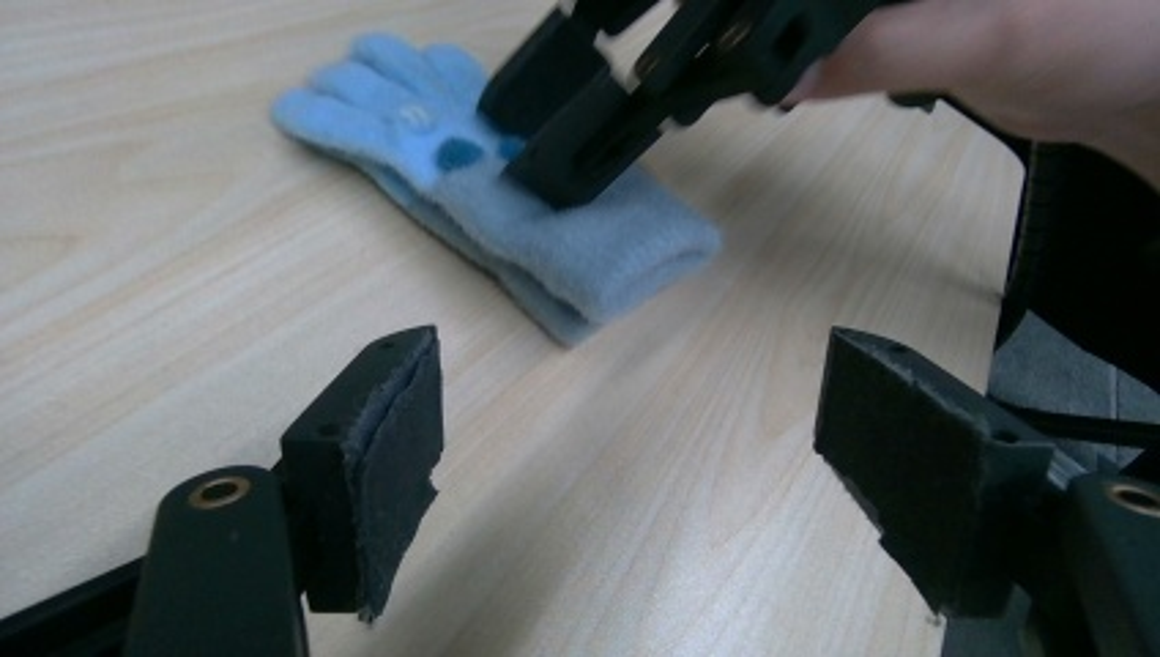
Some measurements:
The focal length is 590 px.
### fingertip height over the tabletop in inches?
roughly 2.0 inches

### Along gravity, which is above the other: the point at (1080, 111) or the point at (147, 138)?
the point at (1080, 111)

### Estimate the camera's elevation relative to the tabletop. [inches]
roughly 5.3 inches

